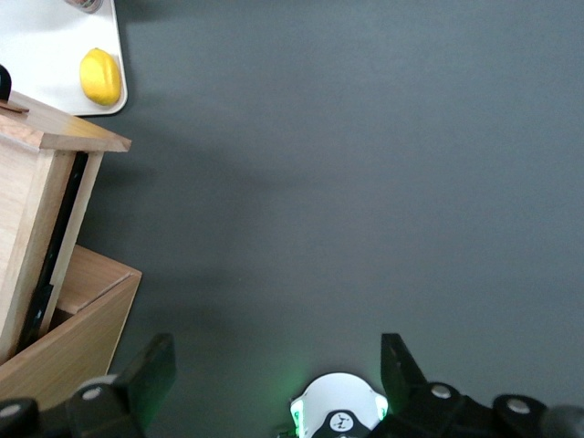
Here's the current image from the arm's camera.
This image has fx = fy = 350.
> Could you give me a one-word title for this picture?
Workspace
> Tell me: the cabinet @ (81, 320) or the surface at (533, 410), which is nearer the camera?
The surface at (533, 410), it seems.
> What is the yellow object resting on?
A white tray
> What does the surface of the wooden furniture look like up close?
It is pale wood with a fine, light grain.
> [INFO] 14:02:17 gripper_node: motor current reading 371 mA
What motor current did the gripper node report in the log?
371 mA
